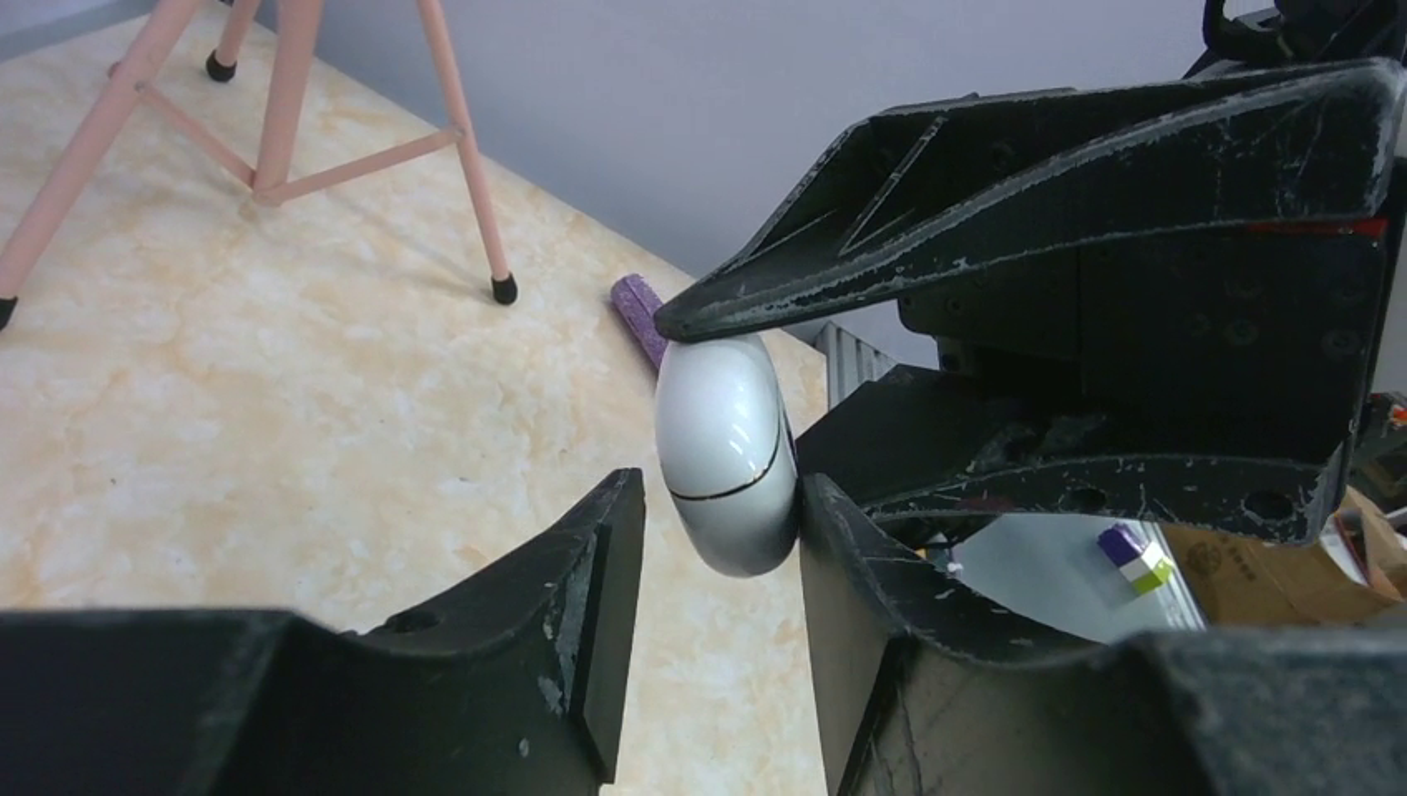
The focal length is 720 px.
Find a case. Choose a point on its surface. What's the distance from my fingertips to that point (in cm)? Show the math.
Where the fingertips would meet: pixel (715, 491), depth ~ 14.9 cm
Case: pixel (725, 451), depth ~ 12.6 cm
Ahead = object depth - fingertip depth = 12.6 - 14.9 = -2.3 cm
Right of the fingertips ~ 0.2 cm
Down from the fingertips ~ -1.0 cm
Total distance = sqrt(ahead**2 + right**2 + down**2) = sqrt((-2.3)**2 + 0.2**2 + (-1.0)**2) = 2.5 cm
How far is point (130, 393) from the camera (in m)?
0.394
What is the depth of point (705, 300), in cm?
14.2
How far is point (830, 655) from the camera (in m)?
0.100
